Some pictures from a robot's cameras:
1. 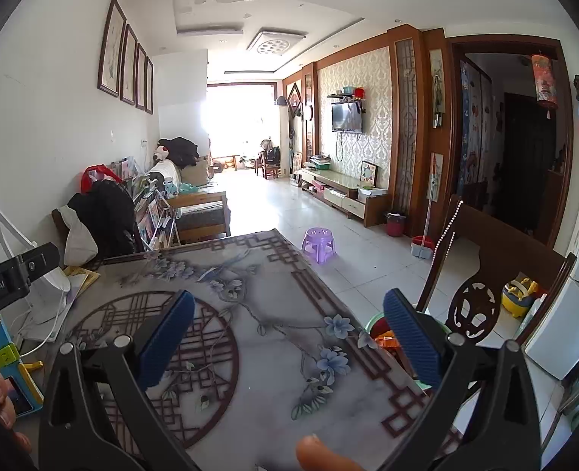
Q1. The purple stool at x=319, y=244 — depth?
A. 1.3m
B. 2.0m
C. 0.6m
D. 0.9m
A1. B

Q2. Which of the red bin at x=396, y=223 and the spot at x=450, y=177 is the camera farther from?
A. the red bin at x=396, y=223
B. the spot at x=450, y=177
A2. A

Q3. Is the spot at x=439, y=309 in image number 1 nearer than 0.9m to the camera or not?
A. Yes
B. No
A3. B

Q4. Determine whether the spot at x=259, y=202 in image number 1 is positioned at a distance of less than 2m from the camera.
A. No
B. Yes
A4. A

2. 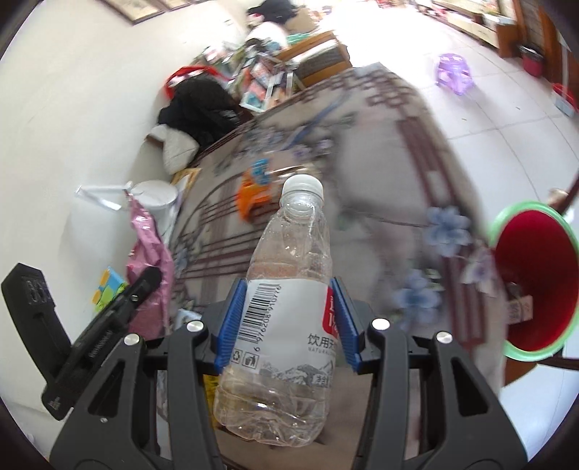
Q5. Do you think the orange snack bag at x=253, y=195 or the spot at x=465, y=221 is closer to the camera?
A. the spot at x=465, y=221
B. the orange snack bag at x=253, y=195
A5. A

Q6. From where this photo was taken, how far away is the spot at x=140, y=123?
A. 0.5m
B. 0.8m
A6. B

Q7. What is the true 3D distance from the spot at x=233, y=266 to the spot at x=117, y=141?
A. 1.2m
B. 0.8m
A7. B

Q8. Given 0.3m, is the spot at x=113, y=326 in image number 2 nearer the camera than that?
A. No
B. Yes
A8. B

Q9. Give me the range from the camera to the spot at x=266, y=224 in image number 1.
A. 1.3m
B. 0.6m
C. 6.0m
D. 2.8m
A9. D

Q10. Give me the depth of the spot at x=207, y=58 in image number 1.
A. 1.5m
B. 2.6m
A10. B

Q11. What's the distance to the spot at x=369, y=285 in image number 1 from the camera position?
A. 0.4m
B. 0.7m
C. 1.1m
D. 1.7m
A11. D

